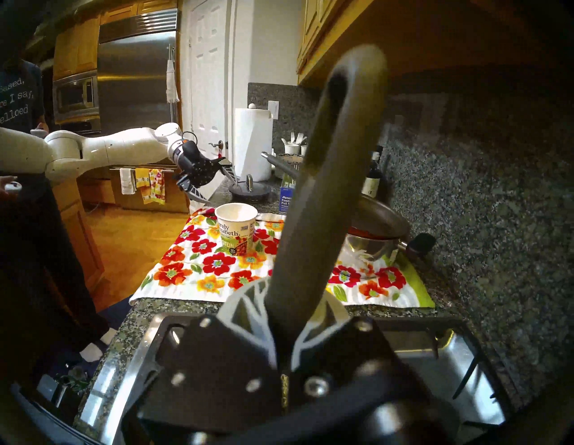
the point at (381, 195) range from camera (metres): 0.776
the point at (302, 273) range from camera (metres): 0.075
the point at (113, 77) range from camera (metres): 1.798
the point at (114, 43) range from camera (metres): 1.645
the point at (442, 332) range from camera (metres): 0.309
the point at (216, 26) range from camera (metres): 1.342
